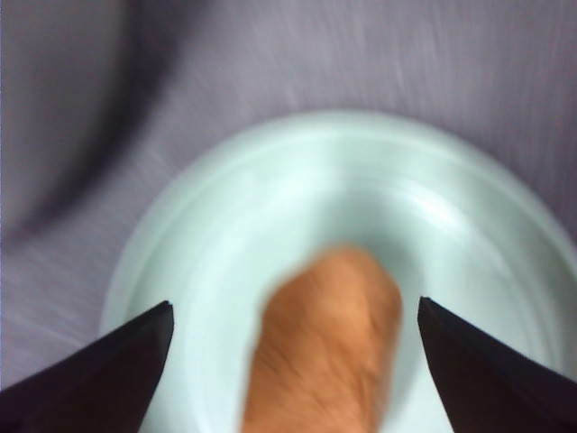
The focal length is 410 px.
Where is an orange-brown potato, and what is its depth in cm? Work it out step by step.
Position in the image: (321, 367)
Edges: (260, 334), (393, 354)
Size in the image = sqrt((393 - 260)^2 + (354 - 334)^2) = 134 px
Physical size: about 4.6 cm
Depth = focal length * physical size / size in the image = 410 * 4.6 / 134 = 14.1 cm
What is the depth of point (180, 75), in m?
0.230
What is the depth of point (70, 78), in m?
0.179
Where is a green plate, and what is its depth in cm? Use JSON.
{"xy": [299, 185], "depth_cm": 19.2}
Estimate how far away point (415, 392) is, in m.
0.170
